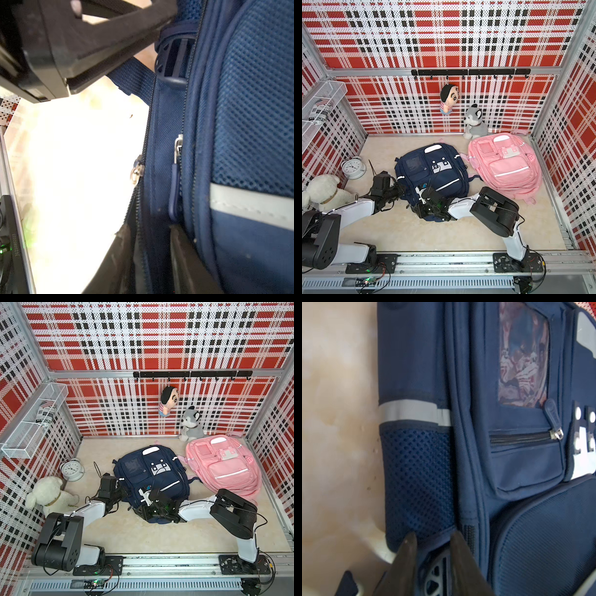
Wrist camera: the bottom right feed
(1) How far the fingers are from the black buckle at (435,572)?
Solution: The black buckle at (435,572) is 1.5 cm away.
